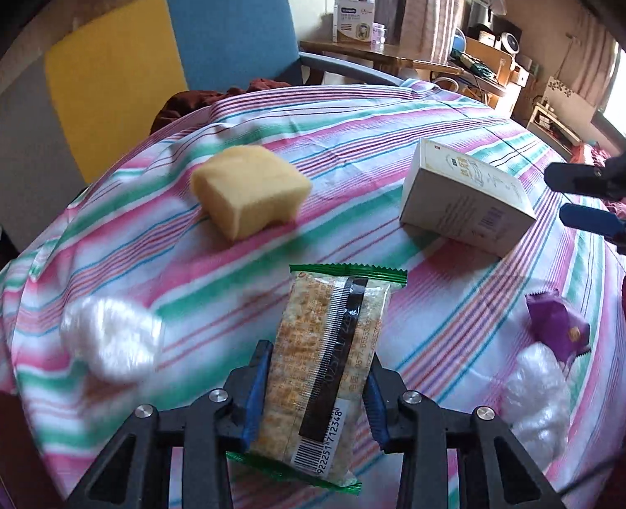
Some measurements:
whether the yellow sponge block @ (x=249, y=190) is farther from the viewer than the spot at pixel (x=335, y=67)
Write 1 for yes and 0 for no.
0
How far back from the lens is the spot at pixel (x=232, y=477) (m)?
0.081
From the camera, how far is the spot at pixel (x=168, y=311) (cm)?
13.0
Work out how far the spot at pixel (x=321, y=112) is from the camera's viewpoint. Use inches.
11.1
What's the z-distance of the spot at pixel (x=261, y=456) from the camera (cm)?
7.1
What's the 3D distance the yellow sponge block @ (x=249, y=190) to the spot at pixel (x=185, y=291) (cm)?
7.1
